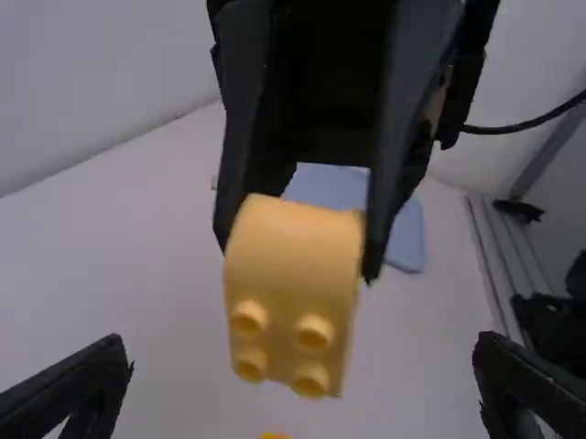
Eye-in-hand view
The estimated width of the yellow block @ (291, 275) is 0.030 m.
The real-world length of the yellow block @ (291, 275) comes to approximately 0.044 m.
